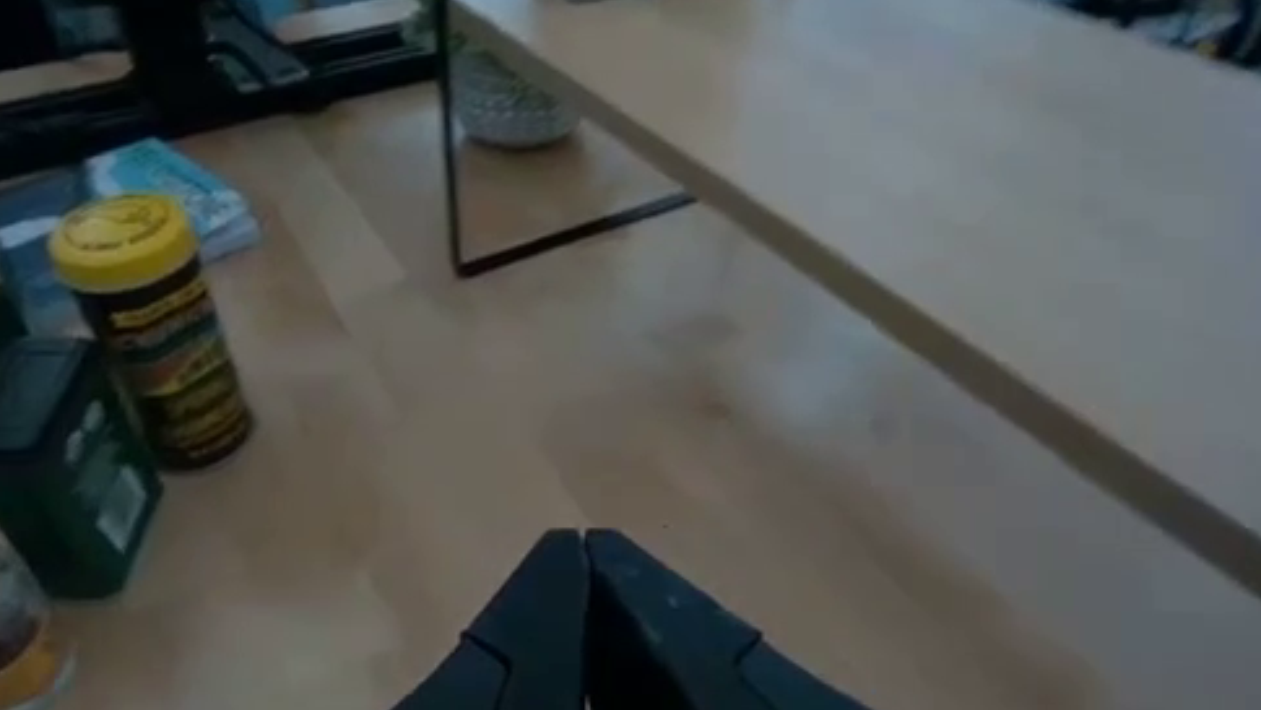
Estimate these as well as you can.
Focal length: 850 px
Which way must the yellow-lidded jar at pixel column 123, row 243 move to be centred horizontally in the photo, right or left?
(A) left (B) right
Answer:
(B)
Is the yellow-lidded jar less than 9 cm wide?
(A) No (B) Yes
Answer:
(B)
